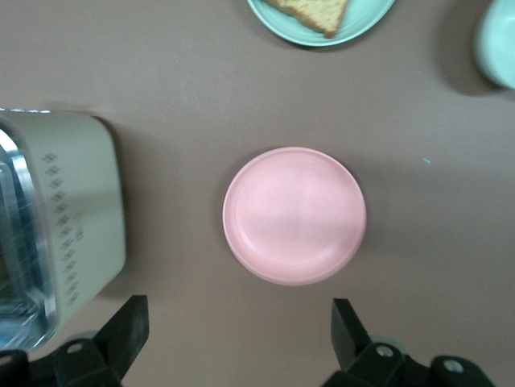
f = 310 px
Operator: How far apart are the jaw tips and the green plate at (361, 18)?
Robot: around 0.388 metres
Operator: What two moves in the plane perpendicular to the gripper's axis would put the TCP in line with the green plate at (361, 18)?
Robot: 0.137 metres right, 0.264 metres up
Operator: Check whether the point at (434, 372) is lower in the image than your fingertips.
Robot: yes
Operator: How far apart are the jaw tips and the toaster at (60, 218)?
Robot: around 0.260 metres
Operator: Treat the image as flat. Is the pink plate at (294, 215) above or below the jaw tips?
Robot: above
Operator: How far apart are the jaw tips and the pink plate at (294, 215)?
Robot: around 0.303 metres
